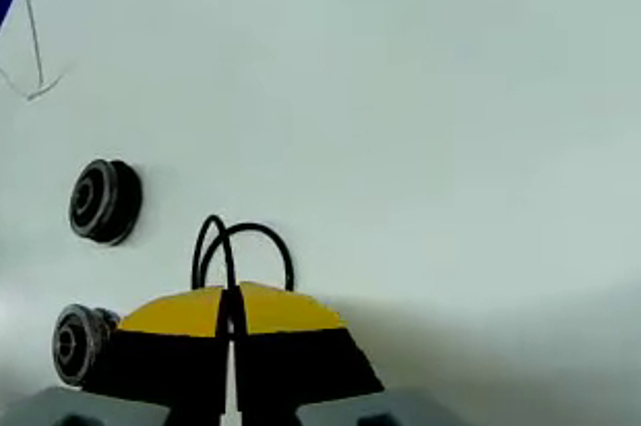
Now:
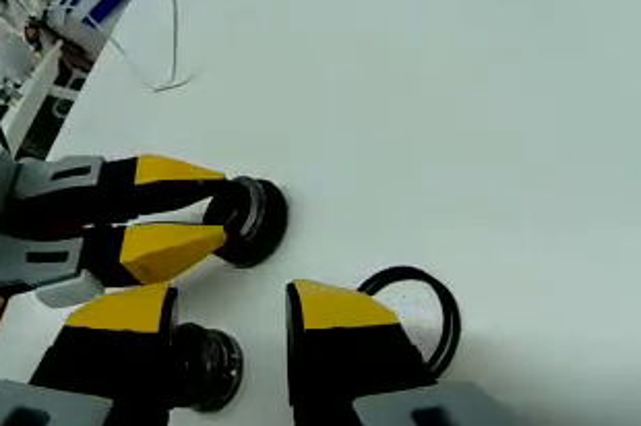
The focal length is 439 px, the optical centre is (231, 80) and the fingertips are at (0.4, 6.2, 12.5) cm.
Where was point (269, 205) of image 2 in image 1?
[121, 183]
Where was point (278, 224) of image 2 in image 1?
[132, 199]
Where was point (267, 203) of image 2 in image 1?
[119, 182]
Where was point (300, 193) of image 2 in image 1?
[157, 168]
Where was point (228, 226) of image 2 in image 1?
[86, 210]
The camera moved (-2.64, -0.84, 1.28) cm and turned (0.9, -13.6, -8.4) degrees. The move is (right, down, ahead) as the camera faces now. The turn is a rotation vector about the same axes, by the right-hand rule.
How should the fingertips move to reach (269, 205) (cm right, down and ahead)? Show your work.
Match in image 1: (121, 183)
Lens distortion: too large to triangulate
Depth ≈ 19.3 cm
Right of the camera ≈ 1.7 cm
Down from the camera ≈ 5.7 cm
Offset = (right, down, depth) - fingertips = (1.7, 5.7, 19.3) - (0.4, 6.2, 12.5) = (1.3, -0.5, 6.8) cm
Is that point where the fingertips would close? no
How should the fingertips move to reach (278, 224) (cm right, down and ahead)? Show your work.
Match in image 1: (132, 199)
Lens distortion: too large to triangulate
Depth ≈ 19.2 cm
Right of the camera ≈ 2.1 cm
Down from the camera ≈ 6.6 cm
Offset = (right, down, depth) - fingertips = (2.1, 6.6, 19.2) - (0.4, 6.2, 12.5) = (1.7, 0.4, 6.7) cm
Is that point where the fingertips would close? no
